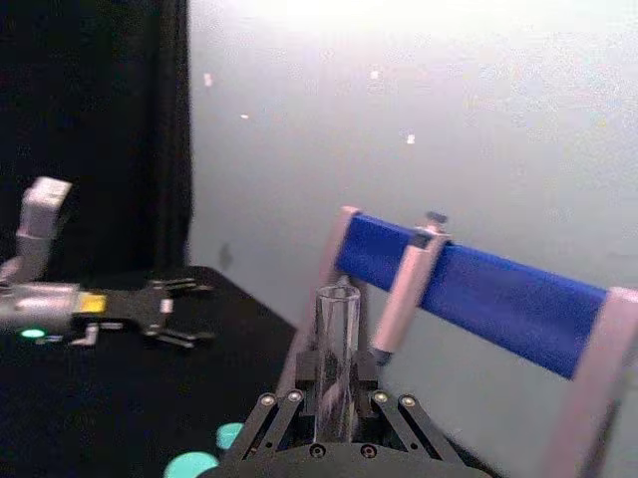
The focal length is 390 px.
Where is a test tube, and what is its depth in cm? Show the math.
Location: (337, 301)
Endpoints: (317, 363), (351, 363)
Size in pixels = 351 - 317 = 34 px
True size ≈ 1.3 cm
Distance = focal length · true size / size in pixels = 390 · 1.3 / 34 = 14.9 cm
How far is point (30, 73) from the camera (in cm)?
81.1
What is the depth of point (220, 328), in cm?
69.9
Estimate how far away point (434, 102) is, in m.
0.49
